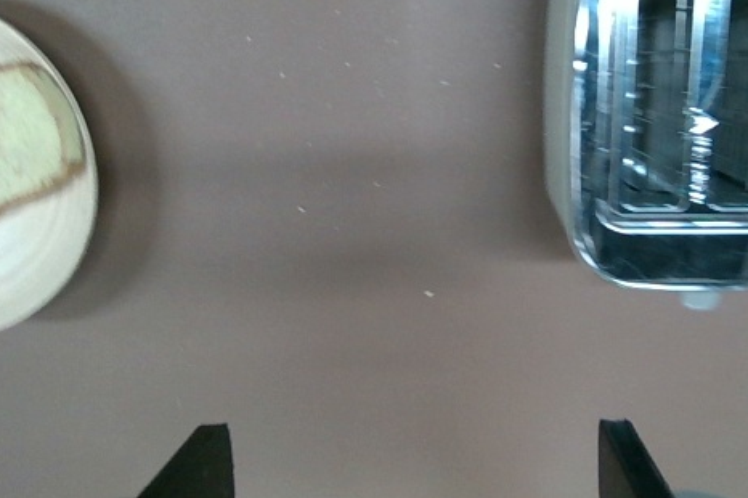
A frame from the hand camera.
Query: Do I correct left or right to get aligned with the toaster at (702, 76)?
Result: Right
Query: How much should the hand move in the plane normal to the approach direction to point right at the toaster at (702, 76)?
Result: Right by 157 millimeters / up by 112 millimeters
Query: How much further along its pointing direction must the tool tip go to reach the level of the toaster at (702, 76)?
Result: ~212 millimeters
